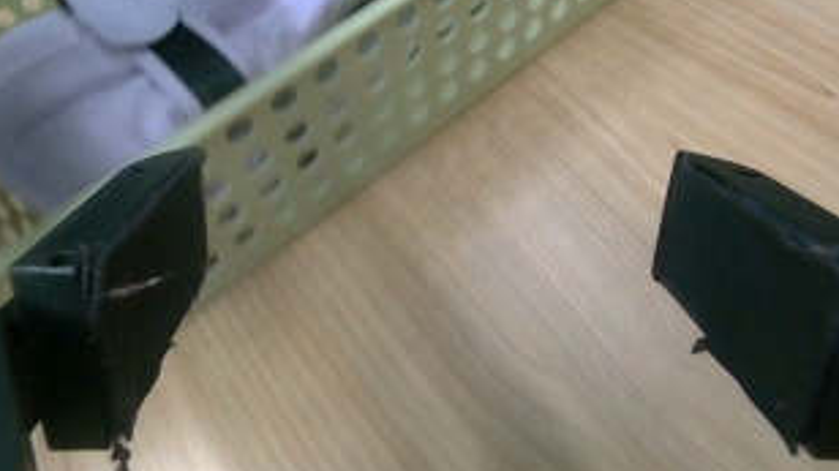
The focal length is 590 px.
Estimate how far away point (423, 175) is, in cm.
22.6
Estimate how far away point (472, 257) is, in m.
0.204
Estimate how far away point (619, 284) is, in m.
0.191
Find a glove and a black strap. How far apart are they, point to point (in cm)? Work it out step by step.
Glove: at (66, 96), depth ≈ 18.4 cm
Black strap: at (205, 72), depth ≈ 18.5 cm
Gap across the image ≈ 4.4 cm
Depth gap = 18.5 − 18.4 = 0.1 cm
Distance = √(gap across the image² + depth gap²) = √(4.4² + 0.1²) = 4.4 cm
